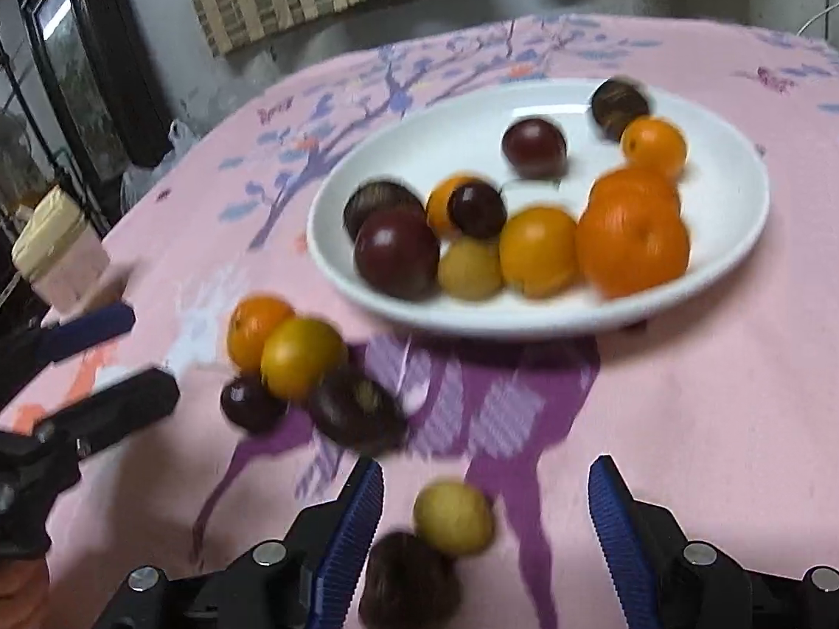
If the yellow-orange fruit seen at [302, 356] got shoved away from the small yellow fruit seen at [453, 517], would it move to the right from the camera's view?

no

If the small yellow fruit seen at [453, 517] and the yellow-orange fruit seen at [302, 356] were packed into a tray keeping their left-to-right order from the photo, which end would the yellow-orange fruit seen at [302, 356] go in, right or left?

left

